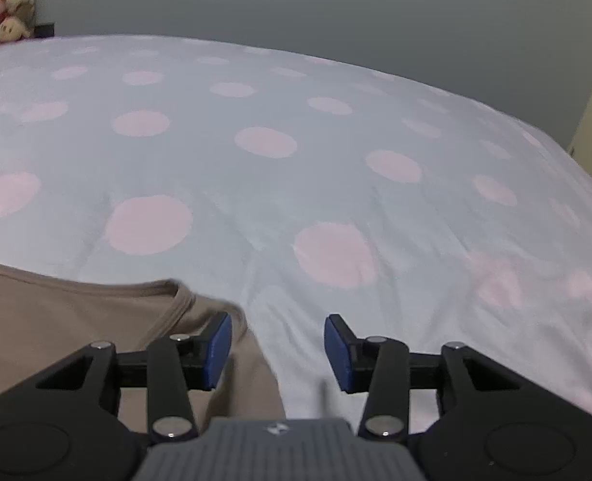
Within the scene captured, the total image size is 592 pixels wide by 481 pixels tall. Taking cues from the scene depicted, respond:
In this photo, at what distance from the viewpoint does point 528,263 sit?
31.8 cm

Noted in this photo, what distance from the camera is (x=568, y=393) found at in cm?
20.4

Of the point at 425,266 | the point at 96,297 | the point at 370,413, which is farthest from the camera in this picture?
the point at 425,266

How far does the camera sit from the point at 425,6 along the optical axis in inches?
49.38

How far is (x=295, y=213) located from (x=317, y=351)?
0.133 m

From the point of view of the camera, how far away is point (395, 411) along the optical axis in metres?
0.062

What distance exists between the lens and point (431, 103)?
70.1 centimetres

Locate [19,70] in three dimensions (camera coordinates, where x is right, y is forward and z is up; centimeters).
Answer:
(-54.9, 50.1, 34.0)

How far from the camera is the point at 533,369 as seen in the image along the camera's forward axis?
0.219m

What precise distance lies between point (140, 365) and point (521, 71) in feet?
6.347

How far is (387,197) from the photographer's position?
0.355 metres

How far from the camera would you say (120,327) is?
0.193 metres

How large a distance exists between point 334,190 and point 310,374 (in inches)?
7.70

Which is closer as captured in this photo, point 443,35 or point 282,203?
point 282,203

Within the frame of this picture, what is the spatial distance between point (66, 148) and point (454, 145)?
0.537 metres

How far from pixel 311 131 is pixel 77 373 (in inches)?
16.19

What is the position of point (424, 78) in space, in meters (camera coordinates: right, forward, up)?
(0.584, 1.439, 0.724)

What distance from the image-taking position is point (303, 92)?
1.835ft

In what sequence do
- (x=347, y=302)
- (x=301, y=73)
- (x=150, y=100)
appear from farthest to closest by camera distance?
(x=301, y=73) > (x=150, y=100) > (x=347, y=302)

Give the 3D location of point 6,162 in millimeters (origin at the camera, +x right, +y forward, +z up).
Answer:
(-303, 283, 82)

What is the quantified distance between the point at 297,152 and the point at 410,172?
0.449ft

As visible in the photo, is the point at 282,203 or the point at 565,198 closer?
the point at 282,203

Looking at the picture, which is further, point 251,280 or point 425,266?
point 425,266
